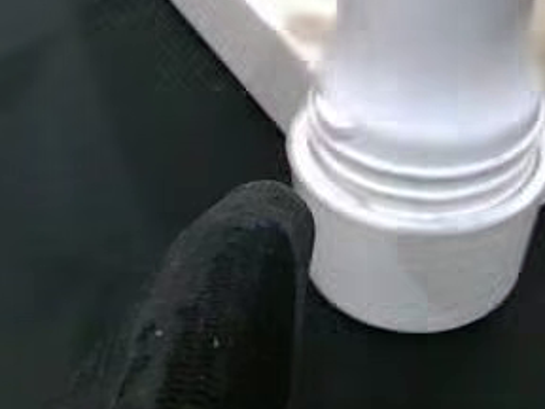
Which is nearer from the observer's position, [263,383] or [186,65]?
[263,383]

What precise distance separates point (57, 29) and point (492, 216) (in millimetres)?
195

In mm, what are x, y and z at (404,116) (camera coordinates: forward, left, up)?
(150, -26, 17)

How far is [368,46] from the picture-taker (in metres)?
0.147

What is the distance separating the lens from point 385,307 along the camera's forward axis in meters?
0.176

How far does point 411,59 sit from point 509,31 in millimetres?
20

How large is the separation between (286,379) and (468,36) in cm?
7.8

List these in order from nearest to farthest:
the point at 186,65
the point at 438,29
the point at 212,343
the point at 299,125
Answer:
1. the point at 212,343
2. the point at 438,29
3. the point at 299,125
4. the point at 186,65

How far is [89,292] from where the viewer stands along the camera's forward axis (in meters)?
0.207

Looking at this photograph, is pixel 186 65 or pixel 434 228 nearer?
pixel 434 228

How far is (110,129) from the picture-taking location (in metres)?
0.252

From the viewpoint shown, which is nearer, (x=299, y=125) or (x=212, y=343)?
(x=212, y=343)

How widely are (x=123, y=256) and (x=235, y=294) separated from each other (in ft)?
0.472

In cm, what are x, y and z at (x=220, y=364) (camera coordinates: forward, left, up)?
(6.9, 0.4, -1.4)

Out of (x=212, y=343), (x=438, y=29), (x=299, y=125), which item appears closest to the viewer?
(x=212, y=343)

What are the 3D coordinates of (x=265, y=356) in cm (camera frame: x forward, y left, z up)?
(7.9, 0.0, -1.5)

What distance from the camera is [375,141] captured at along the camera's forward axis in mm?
154

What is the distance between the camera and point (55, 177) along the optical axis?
0.239 metres

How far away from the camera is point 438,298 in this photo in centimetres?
17.1

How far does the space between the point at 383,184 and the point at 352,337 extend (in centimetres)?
4.7

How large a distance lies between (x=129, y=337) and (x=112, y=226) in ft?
0.510

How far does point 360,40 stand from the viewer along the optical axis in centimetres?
14.8

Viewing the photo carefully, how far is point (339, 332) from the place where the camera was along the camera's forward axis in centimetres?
18.9
